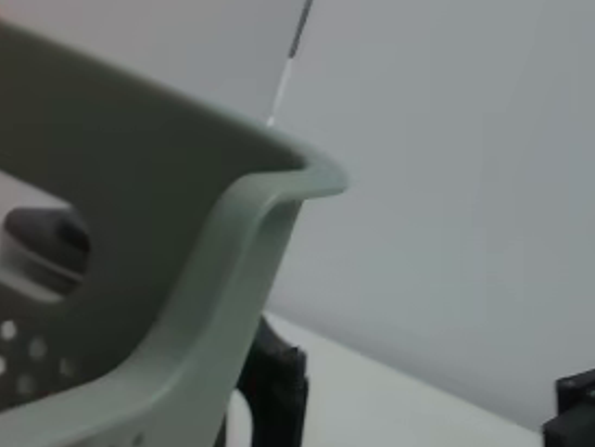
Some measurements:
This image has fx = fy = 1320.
Input: If I'm looking through this camera, how far away is the surface at x=368, y=367? In cm, please. A rough figure will do.
Output: 83 cm
Input: The surface at x=483, y=409 or the surface at x=281, y=352, farther from camera?
Output: the surface at x=483, y=409
Input: Could you figure out which of the surface at x=211, y=304 and the surface at x=94, y=265 is farther away?
Output: the surface at x=94, y=265
Input: What's the camera's distance to the surface at x=118, y=118? In cm, please. A rough figure will do.
Output: 33 cm
Input: the camera and the surface at x=150, y=100 less than 20 cm apart? True or false?
Output: false
Input: how far between the surface at x=483, y=409 and the surface at x=118, y=118
In cm, please. A rough figure will do.
Output: 56 cm
Input: What is the direct line distance between the surface at x=94, y=265 and the surface at x=150, y=100? In cm, please. A rough figure will do.
Output: 4 cm
